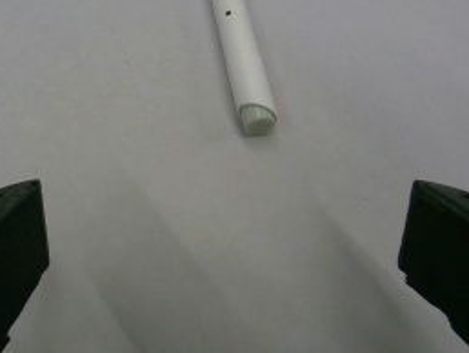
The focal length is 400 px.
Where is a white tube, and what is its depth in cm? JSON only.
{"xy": [255, 106], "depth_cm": 13.0}
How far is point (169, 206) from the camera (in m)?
0.124
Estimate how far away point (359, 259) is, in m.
0.114
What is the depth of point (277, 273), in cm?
11.3
